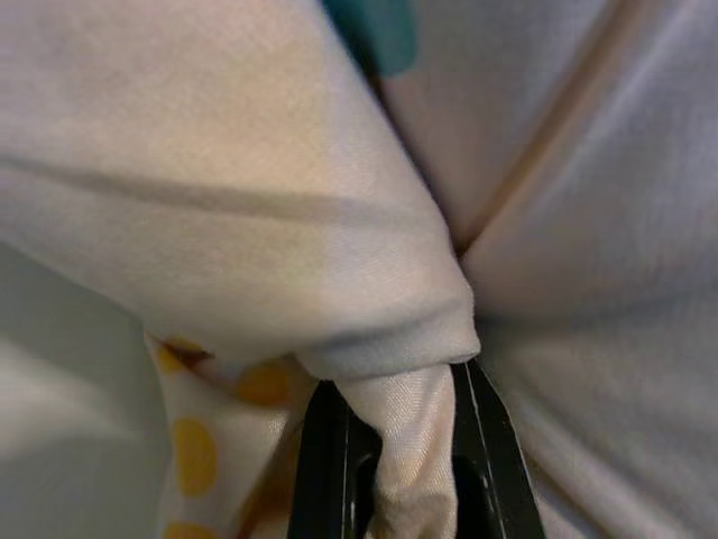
- Give the depth of the surface at [425, 293] relative to the camera. In metres, please. A rough figure will do.
- 0.06 m
- camera to the surface at [607, 380] distance pls
In metres, please. A rough figure will do.
- 0.07 m
- How far back from the lens is the surface at [583, 505] (metres)? A rough figure will do.
- 0.07 m
- Please report the distance between the lens and the surface at [565, 473]. In metres, please. A rough figure will do.
- 0.08 m
